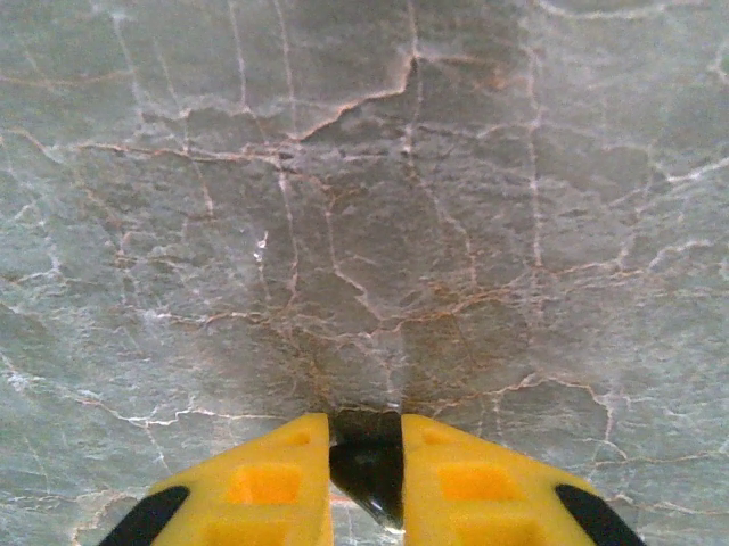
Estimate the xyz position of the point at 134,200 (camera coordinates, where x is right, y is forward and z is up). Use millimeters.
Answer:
(-36, 69, 11)

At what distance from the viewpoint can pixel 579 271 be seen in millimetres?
70

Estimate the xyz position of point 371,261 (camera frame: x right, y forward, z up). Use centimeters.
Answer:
(0.0, 7.1, 0.1)

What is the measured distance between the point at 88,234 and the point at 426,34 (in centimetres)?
6.1

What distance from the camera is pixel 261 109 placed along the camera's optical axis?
0.197ft

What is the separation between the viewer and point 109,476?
10.9cm

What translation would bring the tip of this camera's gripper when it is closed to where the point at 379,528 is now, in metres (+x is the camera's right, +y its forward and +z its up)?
(0.002, 0.019, -0.031)

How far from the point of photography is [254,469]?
70 mm

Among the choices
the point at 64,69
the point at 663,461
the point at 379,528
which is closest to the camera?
the point at 64,69

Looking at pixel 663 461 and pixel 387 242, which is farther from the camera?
pixel 663 461

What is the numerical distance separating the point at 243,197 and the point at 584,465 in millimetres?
88

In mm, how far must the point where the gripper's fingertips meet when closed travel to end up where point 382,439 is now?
3

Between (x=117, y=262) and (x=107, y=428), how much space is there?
0.154ft

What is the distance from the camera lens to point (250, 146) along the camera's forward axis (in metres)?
0.063

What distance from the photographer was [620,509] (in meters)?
0.102

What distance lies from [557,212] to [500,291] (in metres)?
0.016

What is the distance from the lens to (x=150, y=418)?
3.78 inches

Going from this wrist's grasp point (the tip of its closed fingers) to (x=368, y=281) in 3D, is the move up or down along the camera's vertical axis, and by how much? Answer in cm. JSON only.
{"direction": "up", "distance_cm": 3.3}

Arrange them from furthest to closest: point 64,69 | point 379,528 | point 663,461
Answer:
point 379,528
point 663,461
point 64,69

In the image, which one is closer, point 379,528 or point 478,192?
point 478,192

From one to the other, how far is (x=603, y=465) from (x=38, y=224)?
11.7 centimetres

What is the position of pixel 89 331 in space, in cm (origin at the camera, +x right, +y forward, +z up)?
(-5.3, 8.4, -1.2)

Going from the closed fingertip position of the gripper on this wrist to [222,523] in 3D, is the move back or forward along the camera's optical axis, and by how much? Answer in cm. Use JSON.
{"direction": "back", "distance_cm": 3.6}

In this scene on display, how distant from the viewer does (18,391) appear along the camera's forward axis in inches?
3.73

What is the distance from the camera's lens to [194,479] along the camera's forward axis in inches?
2.57

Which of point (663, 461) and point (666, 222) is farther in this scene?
point (663, 461)

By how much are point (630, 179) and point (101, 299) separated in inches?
3.48
